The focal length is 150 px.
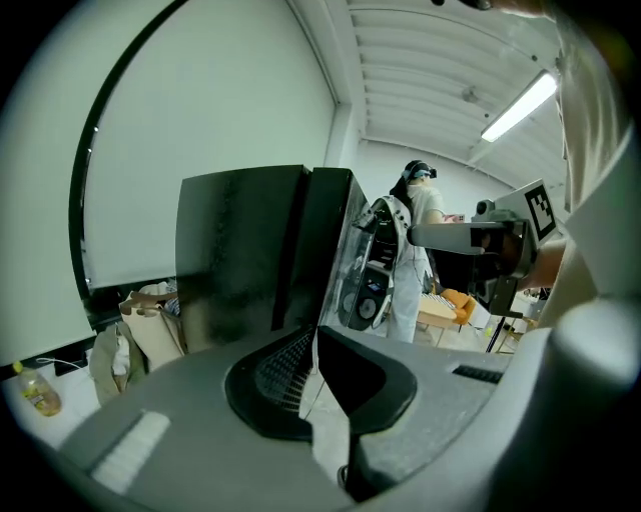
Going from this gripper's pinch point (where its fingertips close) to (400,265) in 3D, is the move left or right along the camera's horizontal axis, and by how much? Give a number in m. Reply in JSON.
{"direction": "right", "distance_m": 0.487}

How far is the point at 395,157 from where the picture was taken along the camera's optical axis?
2092mm

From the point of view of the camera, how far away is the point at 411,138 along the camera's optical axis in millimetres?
1879

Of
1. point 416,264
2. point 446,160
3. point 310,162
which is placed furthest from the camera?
point 446,160

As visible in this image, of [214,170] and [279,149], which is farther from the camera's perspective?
[279,149]

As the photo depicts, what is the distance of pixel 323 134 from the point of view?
136.0 cm

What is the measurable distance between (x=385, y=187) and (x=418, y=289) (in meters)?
1.894

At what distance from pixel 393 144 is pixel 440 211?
7.090ft

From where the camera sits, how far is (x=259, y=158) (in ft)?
2.612

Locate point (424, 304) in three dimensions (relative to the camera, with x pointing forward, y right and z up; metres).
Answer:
(1.425, 1.171, -0.569)

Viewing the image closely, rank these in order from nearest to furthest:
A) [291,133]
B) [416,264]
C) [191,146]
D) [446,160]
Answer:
[191,146] < [416,264] < [291,133] < [446,160]

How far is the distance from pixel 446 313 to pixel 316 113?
2392 mm

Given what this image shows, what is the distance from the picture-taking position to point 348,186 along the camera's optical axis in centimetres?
11.9

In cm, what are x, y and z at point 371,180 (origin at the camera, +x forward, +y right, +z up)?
(224.7, 86.2, 118.1)

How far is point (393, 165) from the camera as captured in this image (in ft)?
6.959

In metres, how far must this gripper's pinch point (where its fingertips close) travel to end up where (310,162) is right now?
1.535

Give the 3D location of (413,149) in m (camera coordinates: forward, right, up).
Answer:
(1.982, 1.583, 1.728)

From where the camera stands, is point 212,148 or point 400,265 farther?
point 400,265

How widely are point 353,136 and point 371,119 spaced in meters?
0.652

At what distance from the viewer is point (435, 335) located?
58.37 inches

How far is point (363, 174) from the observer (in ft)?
7.439

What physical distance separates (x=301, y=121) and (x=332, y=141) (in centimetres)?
59.3

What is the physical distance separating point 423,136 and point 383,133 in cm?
66.9

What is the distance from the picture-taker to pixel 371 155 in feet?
7.199

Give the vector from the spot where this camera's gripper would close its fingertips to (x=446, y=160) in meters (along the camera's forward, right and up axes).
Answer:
(1.727, 2.131, 1.603)
